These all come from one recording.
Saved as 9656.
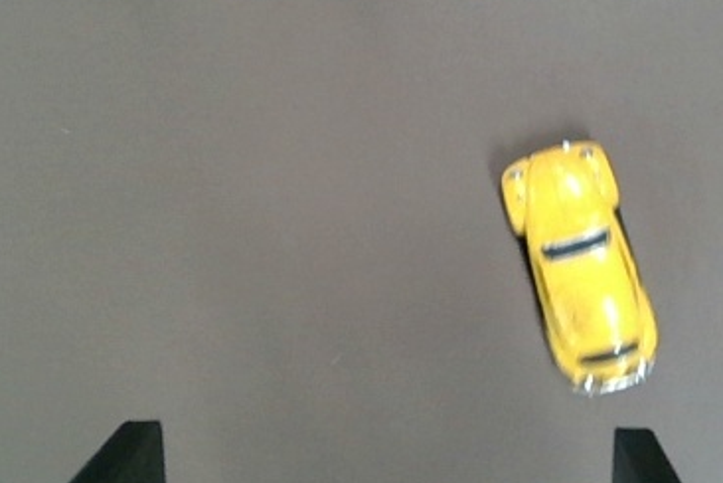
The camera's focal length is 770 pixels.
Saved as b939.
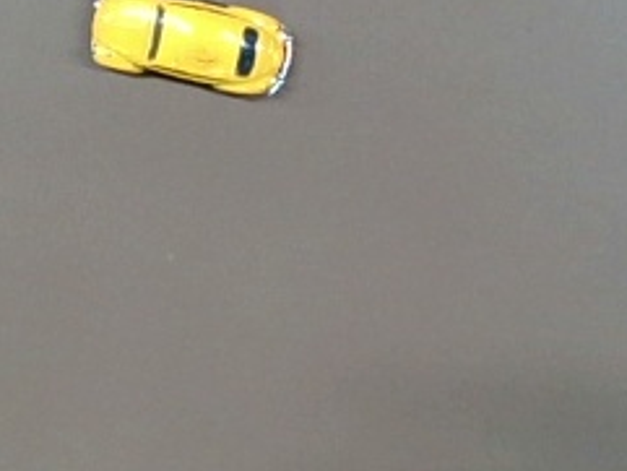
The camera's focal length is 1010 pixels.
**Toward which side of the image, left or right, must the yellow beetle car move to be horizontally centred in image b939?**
right

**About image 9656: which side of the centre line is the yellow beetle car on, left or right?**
right

